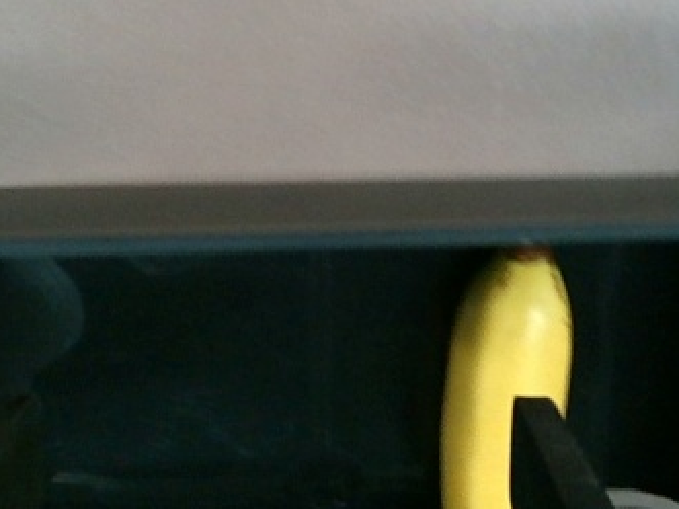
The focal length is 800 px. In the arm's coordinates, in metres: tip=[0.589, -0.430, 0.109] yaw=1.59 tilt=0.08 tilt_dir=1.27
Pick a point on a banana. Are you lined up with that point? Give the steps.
Banana: pixel (509, 356)
Spot straight below the gripper: (271, 280)
Error right in the picture ≈ 0.074 m
Error up in the picture ≈ -0.016 m
Picture right, in the arm's axes = (cos(yaw), sin(yaw)) = (cos(1.59), sin(1.59)) = (-0.019, 1.000)
Picture up, in the arm's axes = (-sin(yaw), cos(yaw)) = (-1.000, -0.019)
Move = error right × picture right + error up × picture up = 0.074 × (-0.019, 1.000) + (-0.016) × (-1.000, -0.019) = (0.015, 0.074) m
New position = tip + move = (0.589, -0.430) + (0.015, 0.074) = (0.604, -0.356) m
Distance to move = √(0.015² + 0.074²) = 0.076 m
Lined up (within 0.02 m)? 0.076 ≥ 0.02, so no
